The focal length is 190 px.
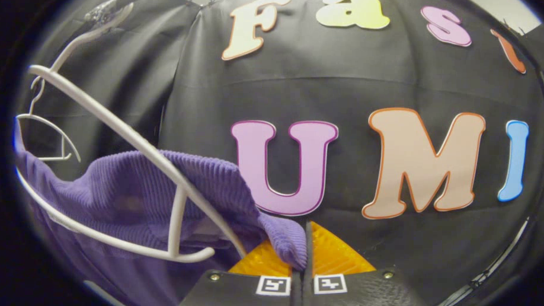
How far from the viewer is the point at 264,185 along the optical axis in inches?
20.40

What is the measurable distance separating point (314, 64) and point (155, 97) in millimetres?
571

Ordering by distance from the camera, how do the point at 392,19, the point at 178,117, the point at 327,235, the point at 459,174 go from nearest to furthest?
1. the point at 327,235
2. the point at 459,174
3. the point at 392,19
4. the point at 178,117

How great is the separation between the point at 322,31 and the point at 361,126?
363mm

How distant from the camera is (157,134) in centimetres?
65.8

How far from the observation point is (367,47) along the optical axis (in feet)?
1.299

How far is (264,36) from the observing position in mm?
530

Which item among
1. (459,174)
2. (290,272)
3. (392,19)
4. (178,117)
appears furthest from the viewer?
(178,117)

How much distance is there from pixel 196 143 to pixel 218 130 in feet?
0.337

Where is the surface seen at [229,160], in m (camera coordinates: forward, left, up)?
(0.561, 0.129, -0.026)

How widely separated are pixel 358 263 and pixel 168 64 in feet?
2.833

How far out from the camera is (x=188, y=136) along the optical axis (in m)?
0.612

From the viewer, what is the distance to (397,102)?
0.357 metres

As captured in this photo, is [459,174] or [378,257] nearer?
[459,174]

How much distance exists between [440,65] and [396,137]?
0.309m

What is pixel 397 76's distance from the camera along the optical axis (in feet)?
1.177

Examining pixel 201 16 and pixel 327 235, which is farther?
pixel 201 16

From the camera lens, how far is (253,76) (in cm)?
53.1

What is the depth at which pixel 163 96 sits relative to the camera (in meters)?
0.609

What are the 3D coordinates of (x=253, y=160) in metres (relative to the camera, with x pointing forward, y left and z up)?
(0.528, 0.051, -0.024)

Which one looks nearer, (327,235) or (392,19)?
(327,235)

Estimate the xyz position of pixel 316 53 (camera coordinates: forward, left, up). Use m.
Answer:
(0.455, -0.115, 0.323)

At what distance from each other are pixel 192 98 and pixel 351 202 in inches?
24.93
